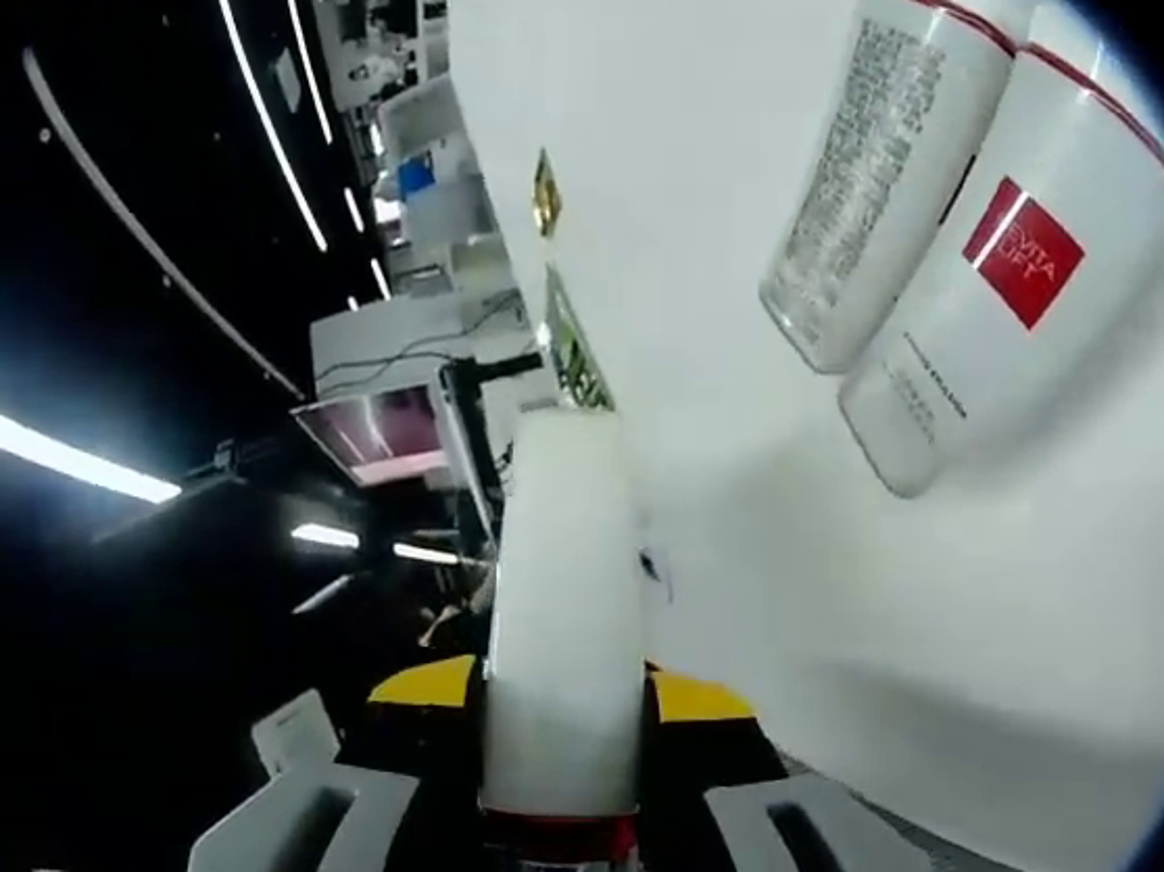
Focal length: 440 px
**Which direction should a lid resting on the white bottle at (893, 201) be shifted in the image to cover the white tube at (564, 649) instead, right or left?**
Left.

**Sweeping the white bottle at (893, 201) away from the white tube means moving it which way in the image, right or left?**
Right.

**Switching sharp focus from the white tube to the white bottle at (893, 201), should the focus distance move farther or nearer?**
Nearer.

**For the white bottle at (893, 201) and the white tube to be equally far from the camera by moving only the white bottle at (893, 201), should the white bottle at (893, 201) go toward the camera or away from the camera?**
Away from the camera.

